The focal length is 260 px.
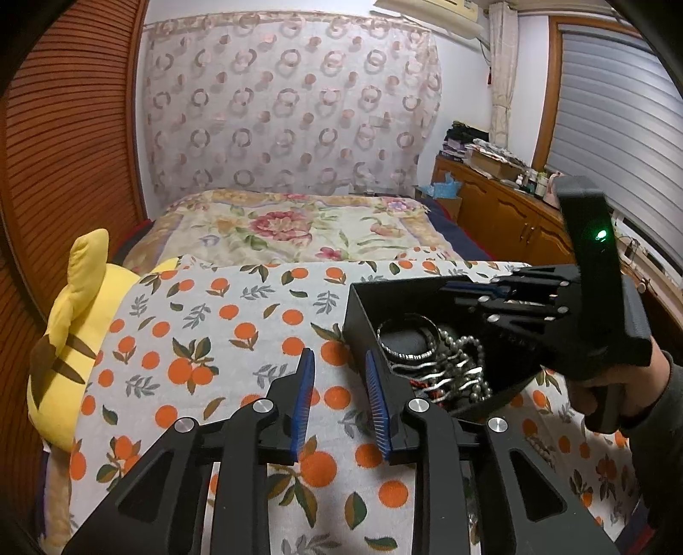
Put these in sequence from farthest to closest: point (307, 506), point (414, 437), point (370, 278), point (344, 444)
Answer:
point (370, 278)
point (344, 444)
point (307, 506)
point (414, 437)

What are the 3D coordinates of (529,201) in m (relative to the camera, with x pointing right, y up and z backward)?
(1.117, 0.533, -1.206)

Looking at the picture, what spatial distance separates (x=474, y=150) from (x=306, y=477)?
81.39 inches

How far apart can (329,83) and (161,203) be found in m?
1.59

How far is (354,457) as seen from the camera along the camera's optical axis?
0.16 meters

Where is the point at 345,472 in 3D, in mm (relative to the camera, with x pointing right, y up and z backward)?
(2, -123, -147)

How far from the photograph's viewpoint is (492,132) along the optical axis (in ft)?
5.18

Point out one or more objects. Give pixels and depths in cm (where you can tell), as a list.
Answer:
- silver bangle (407,339)
- yellow plush toy (72,341)
- floral blanket (290,226): 103.4 cm
- wooden cabinet (504,209): 138.6 cm
- orange-print cloth (205,341): 21.8 cm
- wooden slatted door (64,149)

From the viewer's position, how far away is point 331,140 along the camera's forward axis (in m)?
1.75

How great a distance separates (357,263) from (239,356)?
19.4 cm

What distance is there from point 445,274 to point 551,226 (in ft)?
4.19

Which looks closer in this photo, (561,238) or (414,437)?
(414,437)

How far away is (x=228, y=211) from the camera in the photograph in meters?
1.06

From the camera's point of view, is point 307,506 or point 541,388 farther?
point 541,388

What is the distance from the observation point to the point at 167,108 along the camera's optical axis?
1.23 metres

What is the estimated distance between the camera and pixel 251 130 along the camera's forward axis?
1.56 m

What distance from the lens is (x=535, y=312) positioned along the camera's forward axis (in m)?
0.14

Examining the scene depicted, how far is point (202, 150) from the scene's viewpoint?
1.54 m
